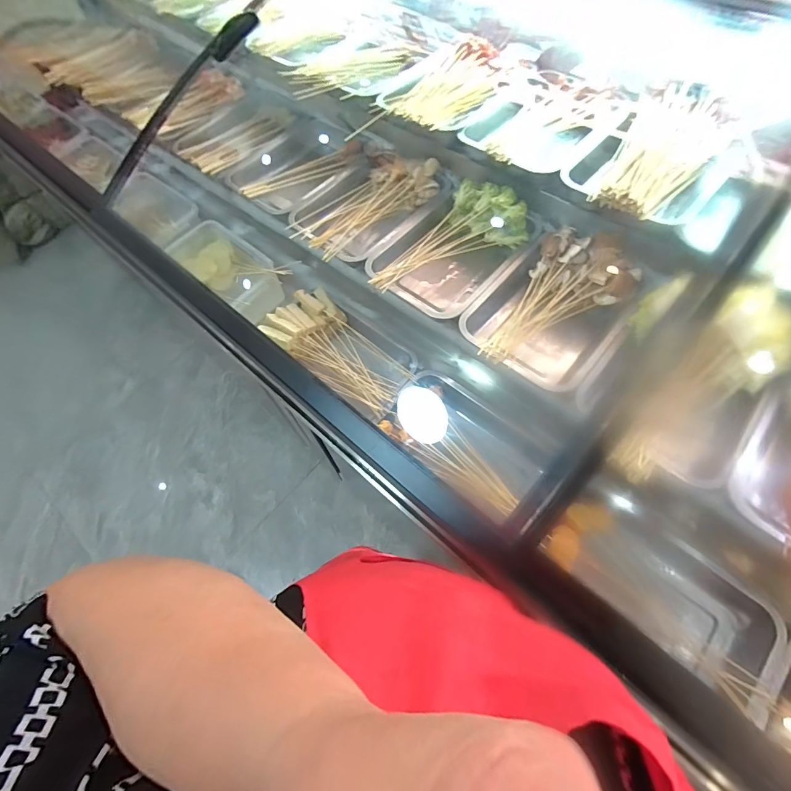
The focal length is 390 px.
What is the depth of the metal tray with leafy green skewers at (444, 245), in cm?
73.6
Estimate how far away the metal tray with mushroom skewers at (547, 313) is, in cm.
66.5
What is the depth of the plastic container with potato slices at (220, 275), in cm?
85.9
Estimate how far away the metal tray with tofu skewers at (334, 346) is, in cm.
76.0
